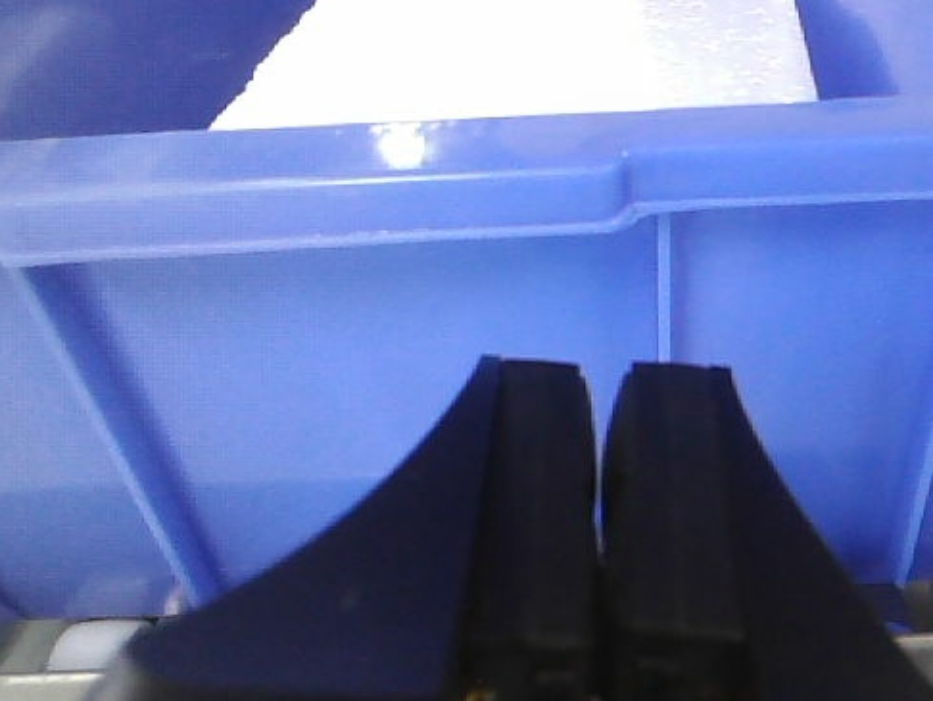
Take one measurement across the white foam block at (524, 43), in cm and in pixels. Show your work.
Actual size: about 24.5 cm
Edges: (270, 55), (801, 30)
Apparent size = sqrt((801 - 270)^2 + (55 - 30)^2) = 532 px
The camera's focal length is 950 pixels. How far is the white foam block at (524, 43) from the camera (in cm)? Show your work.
Depth = focal length * actual size / apparent size = 950 * 24.5 / 532 = 43.8 cm
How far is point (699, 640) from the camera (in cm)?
7.3
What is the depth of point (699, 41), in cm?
42.2
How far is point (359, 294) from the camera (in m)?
0.207
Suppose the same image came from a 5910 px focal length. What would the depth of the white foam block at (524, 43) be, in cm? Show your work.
Depth = focal length * actual size / apparent size = 5910 * 24.5 / 532 = 272.2 cm
